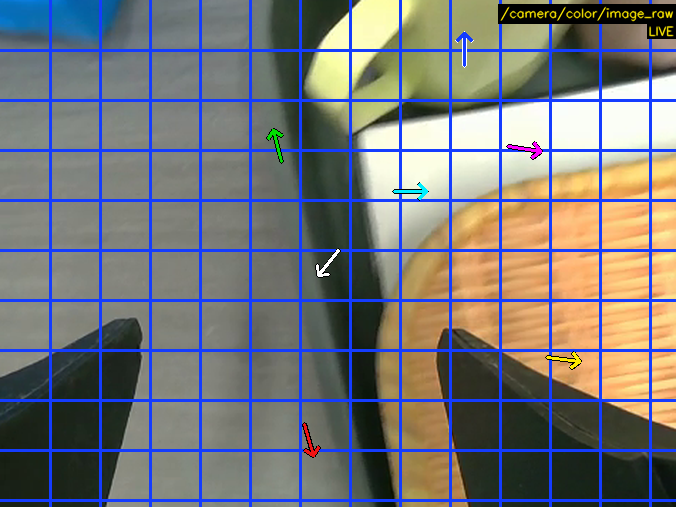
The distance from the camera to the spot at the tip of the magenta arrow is 22.1 cm.
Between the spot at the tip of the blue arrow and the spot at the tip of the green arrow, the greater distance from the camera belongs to the spot at the tip of the green arrow.
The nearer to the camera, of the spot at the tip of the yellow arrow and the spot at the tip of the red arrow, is the spot at the tip of the yellow arrow.
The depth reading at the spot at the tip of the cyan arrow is 21.8 cm.
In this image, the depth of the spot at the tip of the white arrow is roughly 19.4 cm.
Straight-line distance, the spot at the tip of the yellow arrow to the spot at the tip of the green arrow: 13.1 cm.
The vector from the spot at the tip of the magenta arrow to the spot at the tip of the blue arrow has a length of 6.5 cm.
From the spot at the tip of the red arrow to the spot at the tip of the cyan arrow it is 12.3 cm.
